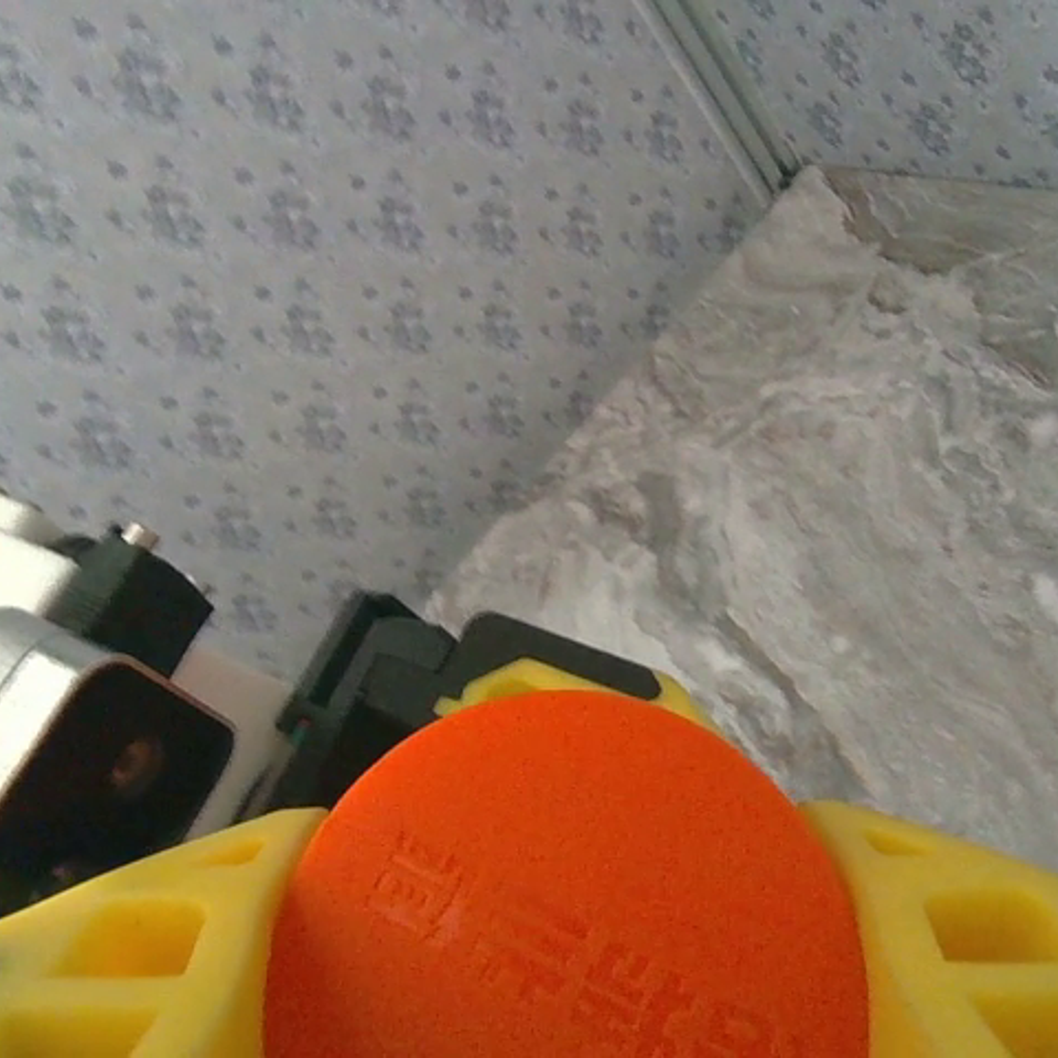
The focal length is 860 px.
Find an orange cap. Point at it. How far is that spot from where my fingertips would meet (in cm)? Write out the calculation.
Where the fingertips would meet: pixel (561, 855), depth: about 9.3 cm
Orange cap: pixel (565, 876), depth: about 7.0 cm
Forward = object depth - fingertip depth = 7.0 - 9.3 = -2.3 cm
Right of the fingertips: about 0.0 cm
Down from the fingertips: about -0.7 cm
Straight-line distance = sqrt(forward^2 + right^2 + down^2) = sqrt((-2.3)^2 + 0.0^2 + (-0.7)^2) = 2.4 cm
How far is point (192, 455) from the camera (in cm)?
71.2
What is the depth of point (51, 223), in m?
0.606
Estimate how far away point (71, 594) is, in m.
0.125
